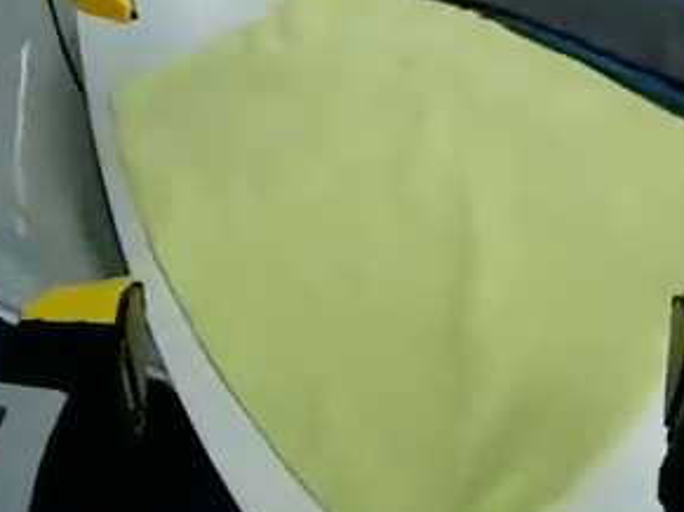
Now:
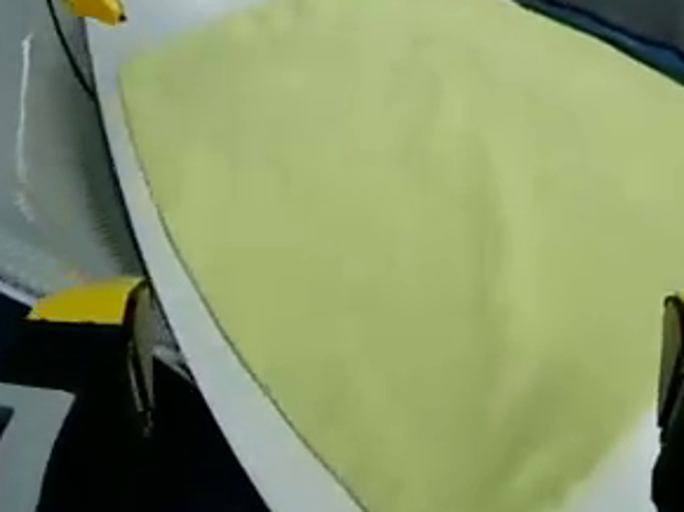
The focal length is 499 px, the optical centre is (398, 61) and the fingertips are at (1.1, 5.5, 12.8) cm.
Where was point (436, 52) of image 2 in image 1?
[421, 74]
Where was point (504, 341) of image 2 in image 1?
[478, 363]
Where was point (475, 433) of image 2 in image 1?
[446, 457]
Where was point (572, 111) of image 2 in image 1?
[554, 137]
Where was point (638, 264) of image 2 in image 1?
[619, 289]
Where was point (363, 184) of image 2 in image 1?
[344, 209]
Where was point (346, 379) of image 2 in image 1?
[325, 404]
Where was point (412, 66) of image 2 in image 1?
[398, 88]
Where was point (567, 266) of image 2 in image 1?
[545, 291]
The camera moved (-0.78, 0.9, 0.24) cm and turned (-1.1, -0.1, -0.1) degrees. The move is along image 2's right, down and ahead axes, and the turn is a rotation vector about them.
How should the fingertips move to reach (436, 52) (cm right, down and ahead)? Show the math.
Same point in image 1: (421, 74)
Lens distortion: small
Corrected for the turn = (421, 74) rotated by (1.1, 0.1, 0.1) degrees = (422, 64)
Shift in x = 422 - 436 = -14 px
Pixels from centre = 422 - 398 = 24 px
Depth = (focal length * move right - pixels from centre * move ahead) / shift = (499 * (-0.78) - 24 * 0.24) / (-14) = (-389.22 - 5.76) / (-14) = -394.98 / (-14) = 28.2 cm
Right of the camera = (x - centre x) * depth / focal length = (436 - 398) * 28.2 / 499 = 2.1 cm
Down from the camera = (y - centre y) * depth / focal length = (52 - 61) * 28.2 / 499 = -0.5 cm
Offset = (right, down, depth) - fingertips = (2.1, -0.5, 28.2) - (1.1, 5.5, 12.8) = (1.0, -6.0, 15.4) cm
Would closing now pinch that exact spot? no
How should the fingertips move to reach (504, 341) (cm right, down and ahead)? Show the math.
Same point in image 1: (478, 363)
Lens distortion: large, but it mostly cancels out here
Corrected for the turn = (478, 363) rotated by (1.1, 0.1, 0.1) degrees = (477, 350)
Shift in x = 477 - 504 = -27 px
Pixels from centre = 477 - 398 = 79 px
Depth = (focal length * move right - pixels from centre * move ahead) / shift = (499 * (-0.78) - 79 * 0.24) / (-27) = (-389.22 - 18.96) / (-27) = -408.18 / (-27) = 15.1 cm
Right of the camera: about 3.7 cm
Down from the camera: about 9.7 cm
Offset = (right, down, depth) - fingertips = (3.7, 9.7, 15.1) - (1.1, 5.5, 12.8) = (2.6, 4.2, 2.3) cm
Would closing now pinch that exact spot? no
